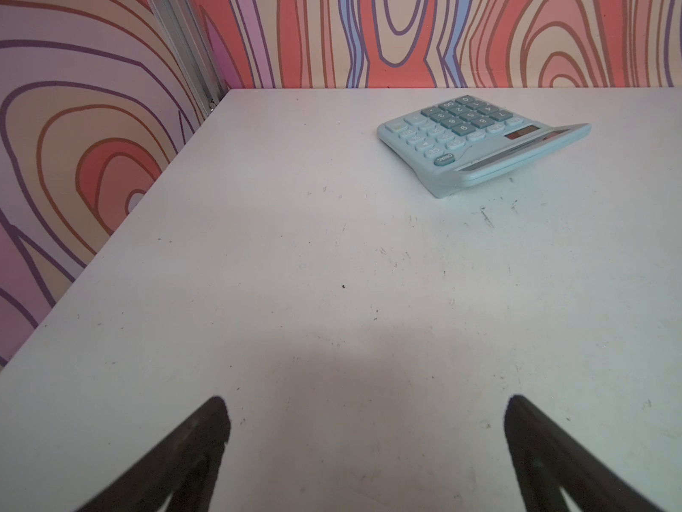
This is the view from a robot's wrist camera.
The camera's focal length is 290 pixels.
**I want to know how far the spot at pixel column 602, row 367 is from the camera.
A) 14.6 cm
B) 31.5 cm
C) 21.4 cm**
A

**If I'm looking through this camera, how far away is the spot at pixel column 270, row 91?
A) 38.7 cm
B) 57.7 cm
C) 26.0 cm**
A

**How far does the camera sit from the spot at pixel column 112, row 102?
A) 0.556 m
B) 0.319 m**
B

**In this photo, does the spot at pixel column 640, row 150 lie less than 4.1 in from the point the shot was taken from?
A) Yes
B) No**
B

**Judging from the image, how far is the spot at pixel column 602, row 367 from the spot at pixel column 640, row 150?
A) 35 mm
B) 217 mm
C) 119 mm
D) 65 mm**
B

